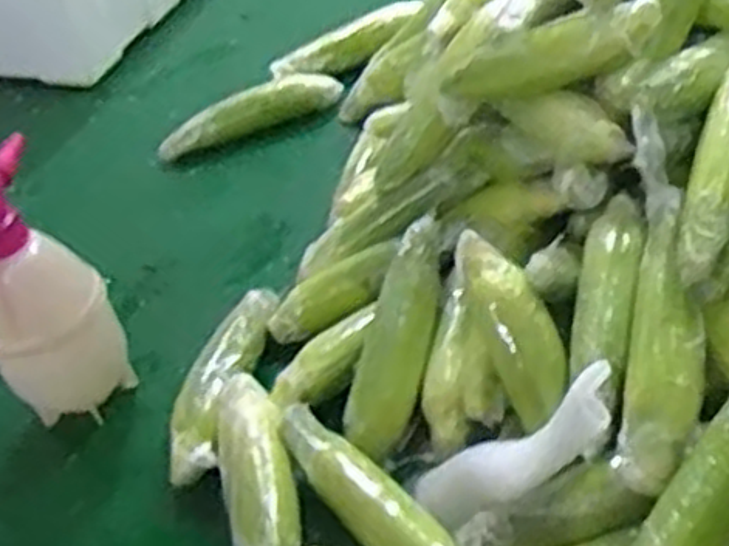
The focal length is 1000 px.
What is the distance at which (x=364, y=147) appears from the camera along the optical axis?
1.119m

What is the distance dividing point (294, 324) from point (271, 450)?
0.557ft

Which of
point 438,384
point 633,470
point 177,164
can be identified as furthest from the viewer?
point 177,164

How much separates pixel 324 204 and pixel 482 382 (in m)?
0.407

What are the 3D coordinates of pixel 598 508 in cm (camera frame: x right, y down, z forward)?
(17.1, 17.3, 71.4)

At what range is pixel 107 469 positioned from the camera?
3.124ft

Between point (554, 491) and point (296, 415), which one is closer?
point (554, 491)

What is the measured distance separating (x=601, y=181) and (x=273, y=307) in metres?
0.348

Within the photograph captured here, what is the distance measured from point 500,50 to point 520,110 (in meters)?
0.062

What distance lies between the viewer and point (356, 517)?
0.773m

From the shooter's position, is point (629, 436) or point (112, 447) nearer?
point (629, 436)

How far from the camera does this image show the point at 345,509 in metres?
0.780

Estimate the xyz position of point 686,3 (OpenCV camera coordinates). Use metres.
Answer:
(0.276, -0.232, 0.837)

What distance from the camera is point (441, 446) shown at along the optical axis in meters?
0.839

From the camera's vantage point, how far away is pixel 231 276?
1119 millimetres

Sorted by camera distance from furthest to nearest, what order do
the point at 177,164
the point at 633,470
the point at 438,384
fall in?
the point at 177,164
the point at 438,384
the point at 633,470

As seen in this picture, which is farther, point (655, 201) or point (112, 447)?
point (112, 447)

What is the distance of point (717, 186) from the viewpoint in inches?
29.06

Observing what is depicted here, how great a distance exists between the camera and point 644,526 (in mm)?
680

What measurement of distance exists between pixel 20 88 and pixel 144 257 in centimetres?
53.0

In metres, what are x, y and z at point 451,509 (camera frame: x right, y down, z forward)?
(0.069, 0.187, 0.782)

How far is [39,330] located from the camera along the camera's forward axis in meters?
0.877

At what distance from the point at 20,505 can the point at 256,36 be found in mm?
836
